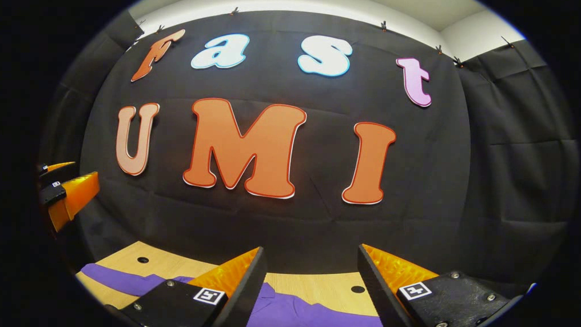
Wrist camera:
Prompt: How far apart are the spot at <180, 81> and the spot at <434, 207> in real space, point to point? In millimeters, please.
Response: ~1157 mm.

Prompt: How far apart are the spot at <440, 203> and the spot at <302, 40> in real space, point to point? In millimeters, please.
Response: ~953 mm.

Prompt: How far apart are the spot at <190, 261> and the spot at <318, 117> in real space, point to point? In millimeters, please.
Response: ~788 mm.

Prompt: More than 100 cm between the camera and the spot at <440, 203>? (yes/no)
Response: No.

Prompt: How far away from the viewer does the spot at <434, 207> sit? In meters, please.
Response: ~0.601 m.

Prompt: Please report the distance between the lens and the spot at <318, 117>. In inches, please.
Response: ~21.0 in.

